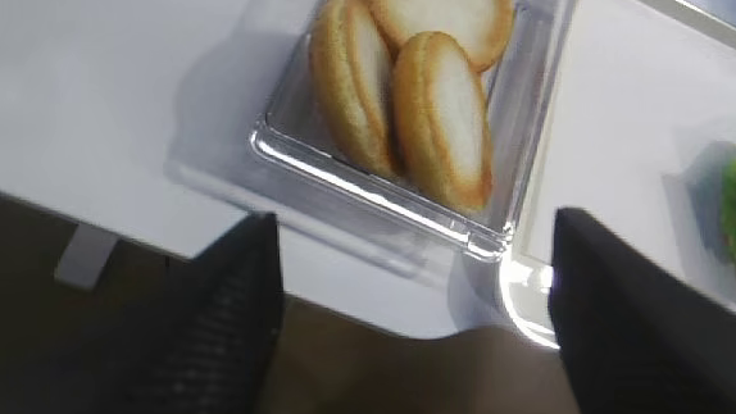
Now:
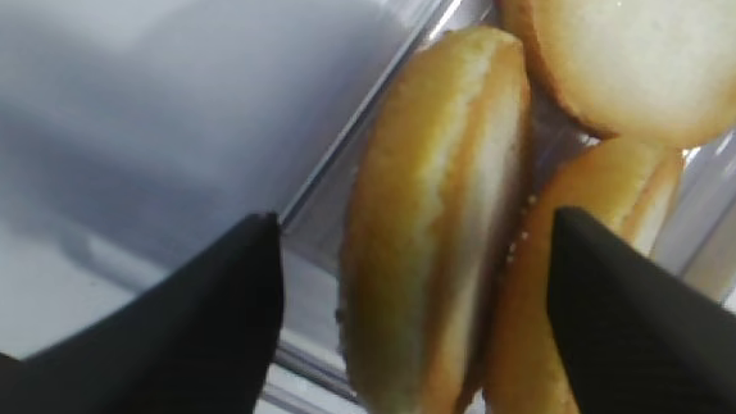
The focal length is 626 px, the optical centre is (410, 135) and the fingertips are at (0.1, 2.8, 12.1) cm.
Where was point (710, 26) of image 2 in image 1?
[464, 13]
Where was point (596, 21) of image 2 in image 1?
[407, 15]
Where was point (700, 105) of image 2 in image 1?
[476, 47]
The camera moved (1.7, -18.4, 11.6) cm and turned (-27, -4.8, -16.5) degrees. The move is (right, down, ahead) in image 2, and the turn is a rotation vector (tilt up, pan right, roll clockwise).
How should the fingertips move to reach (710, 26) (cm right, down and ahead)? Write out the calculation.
Match in image 1: (464, 13)
Lens distortion: small
With the camera's turn undone = (464, 13) rotated by (27, 4.8, 16.5) degrees = (628, -317)
Parallax in y = -317 − 26 = -343 px
Pixels from centre = -317 − 135 = -452 px
Depth = (focal length × move down − pixels from centre × move ahead) / parallax = (626 × (-18.4) − (-452) × 11.6) / (-343) = (-11518.4 − (-5243.2)) / (-343) = -6275.2 / (-343) = 18.3 cm
Right of the camera = (x − centre x) × depth / focal length = (710 − 410) × 18.3 / 626 = 8.8 cm
Down from the camera = (y − centre y) × depth / focal length = (26 − 135) × 18.3 / 626 = -3.2 cm
From the fingertips = (right, down, depth) − fingertips = (8.8, -3.2, 18.3) − (0.1, 2.8, 12.1) = (8.7, -6.0, 6.2) cm
Would the fingertips close on that exact spot? no
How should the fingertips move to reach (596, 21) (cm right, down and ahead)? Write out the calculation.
Match in image 1: (407, 15)
Lens distortion: small
With the camera's turn undone = (407, 15) rotated by (27, 4.8, 16.5) degrees = (558, -334)
Parallax in y = -334 − 21 = -355 px
Pixels from centre = -334 − 135 = -469 px
Depth = (focal length × move down − pixels from centre × move ahead) / parallax = (626 × (-18.4) − (-469) × 11.6) / (-355) = (-11518.4 − (-5440.4)) / (-355) = -6078 / (-355) = 17.1 cm
Right of the camera = (x − centre x) × depth / focal length = (596 − 410) × 17.1 / 626 = 5.1 cm
Down from the camera = (y − centre y) × depth / focal length = (21 − 135) × 17.1 / 626 = -3.1 cm
From the fingertips = (right, down, depth) − fingertips = (5.1, -3.1, 17.1) − (0.1, 2.8, 12.1) = (5.0, -5.9, 5.0) cm
Would the fingertips close on that exact spot? no
